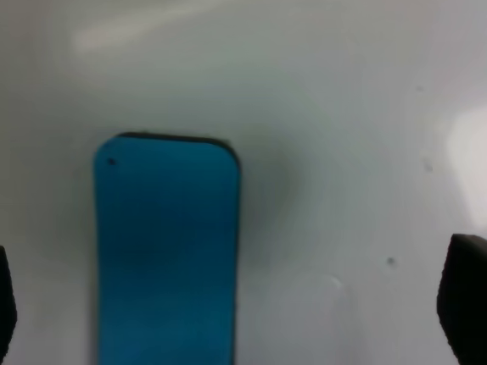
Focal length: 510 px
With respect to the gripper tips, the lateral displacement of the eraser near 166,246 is 2 cm left.
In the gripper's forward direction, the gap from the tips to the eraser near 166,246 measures 6 cm.
